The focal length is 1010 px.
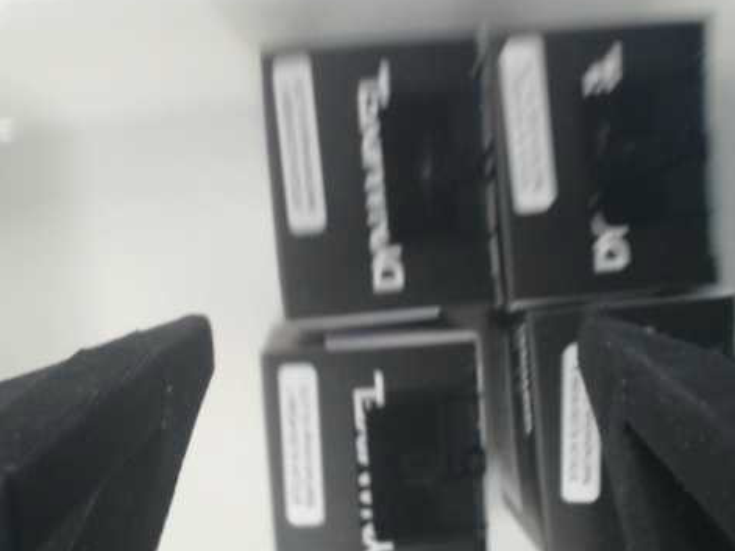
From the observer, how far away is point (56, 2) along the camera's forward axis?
23.6 centimetres

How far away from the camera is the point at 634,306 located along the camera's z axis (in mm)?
217

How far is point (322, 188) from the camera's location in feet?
0.714

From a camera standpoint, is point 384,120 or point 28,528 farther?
point 384,120

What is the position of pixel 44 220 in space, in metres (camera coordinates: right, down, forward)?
(-0.084, -0.014, 0.266)

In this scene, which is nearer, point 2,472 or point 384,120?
point 2,472

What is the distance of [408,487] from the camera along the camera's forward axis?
22.1cm

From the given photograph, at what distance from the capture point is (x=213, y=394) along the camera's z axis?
269 millimetres

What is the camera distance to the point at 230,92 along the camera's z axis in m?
0.264

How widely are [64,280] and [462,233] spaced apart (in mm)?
112

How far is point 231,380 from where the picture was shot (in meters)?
0.270

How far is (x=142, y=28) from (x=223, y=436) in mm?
106

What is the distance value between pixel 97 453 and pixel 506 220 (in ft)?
0.428

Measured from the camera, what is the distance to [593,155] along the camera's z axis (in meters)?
0.217

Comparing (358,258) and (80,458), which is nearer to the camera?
(80,458)

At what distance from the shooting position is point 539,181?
217 millimetres

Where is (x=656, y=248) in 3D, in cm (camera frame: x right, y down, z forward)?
(6.2, -0.6, 21.8)

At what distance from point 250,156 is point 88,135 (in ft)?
0.139

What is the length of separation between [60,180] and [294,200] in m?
0.081

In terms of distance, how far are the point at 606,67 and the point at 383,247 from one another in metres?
0.060

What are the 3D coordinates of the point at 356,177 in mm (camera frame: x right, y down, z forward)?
(-2, -21, 218)
